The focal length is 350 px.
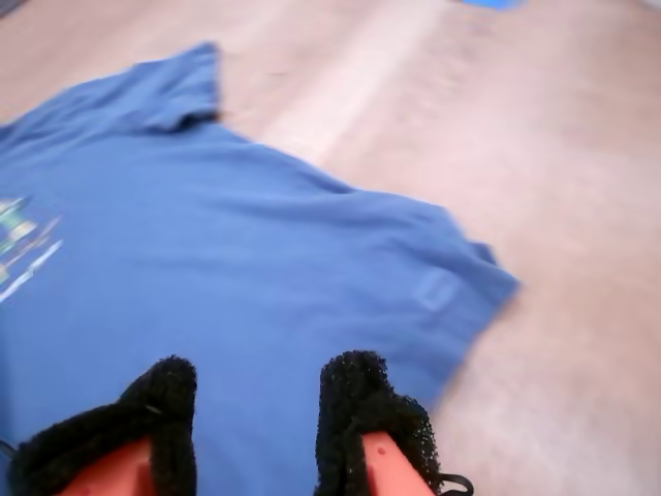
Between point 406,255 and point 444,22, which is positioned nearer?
point 406,255

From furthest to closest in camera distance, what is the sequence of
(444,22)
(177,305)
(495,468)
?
(444,22), (177,305), (495,468)

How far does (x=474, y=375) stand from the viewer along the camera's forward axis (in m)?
0.216

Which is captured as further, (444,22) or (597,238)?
(444,22)

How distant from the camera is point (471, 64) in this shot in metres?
0.343

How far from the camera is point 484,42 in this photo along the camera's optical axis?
355mm

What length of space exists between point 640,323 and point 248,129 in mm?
343

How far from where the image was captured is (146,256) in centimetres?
30.3

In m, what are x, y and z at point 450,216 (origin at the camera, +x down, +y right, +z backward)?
(-0.023, 0.112, -0.263)

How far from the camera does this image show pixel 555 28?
1.126 feet

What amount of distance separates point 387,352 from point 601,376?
0.121 meters

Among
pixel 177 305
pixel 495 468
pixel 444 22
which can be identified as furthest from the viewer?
pixel 444 22

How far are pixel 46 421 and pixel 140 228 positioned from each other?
0.531ft

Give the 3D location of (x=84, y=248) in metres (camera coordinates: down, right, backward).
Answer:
(0.001, -0.197, -0.320)

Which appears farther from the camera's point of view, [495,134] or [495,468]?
[495,134]

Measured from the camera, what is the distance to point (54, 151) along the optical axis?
0.392 metres

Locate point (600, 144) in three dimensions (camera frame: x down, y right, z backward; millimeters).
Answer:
(-78, 227, -264)

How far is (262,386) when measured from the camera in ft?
0.778

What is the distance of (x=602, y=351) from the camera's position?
20.7cm

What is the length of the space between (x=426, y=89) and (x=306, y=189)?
160 millimetres

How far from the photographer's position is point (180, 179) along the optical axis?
0.335 meters

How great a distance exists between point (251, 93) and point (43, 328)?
0.299 metres

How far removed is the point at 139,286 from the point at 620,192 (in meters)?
0.367
